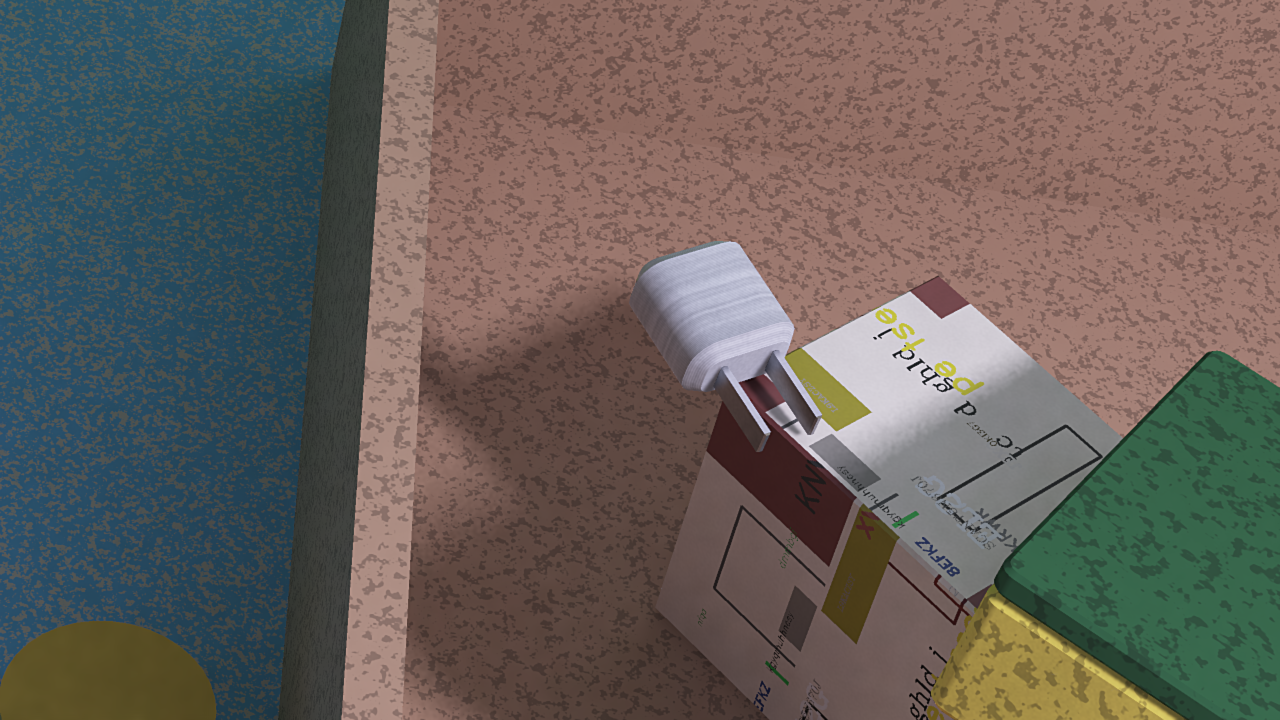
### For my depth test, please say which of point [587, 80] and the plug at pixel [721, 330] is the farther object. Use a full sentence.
In this photo, of point [587, 80] and the plug at pixel [721, 330], the more distant one is point [587, 80].

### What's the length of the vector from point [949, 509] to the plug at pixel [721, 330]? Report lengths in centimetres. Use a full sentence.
Measured in 3D, the distance from point [949, 509] to the plug at pixel [721, 330] is 5.9 cm.

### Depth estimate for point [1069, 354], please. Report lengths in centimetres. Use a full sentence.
The scene depth at point [1069, 354] is 89.4 cm.

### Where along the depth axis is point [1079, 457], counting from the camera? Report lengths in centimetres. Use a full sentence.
Point [1079, 457] lies at roughly 76.2 cm from the camera.

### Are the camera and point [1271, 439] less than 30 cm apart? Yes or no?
no

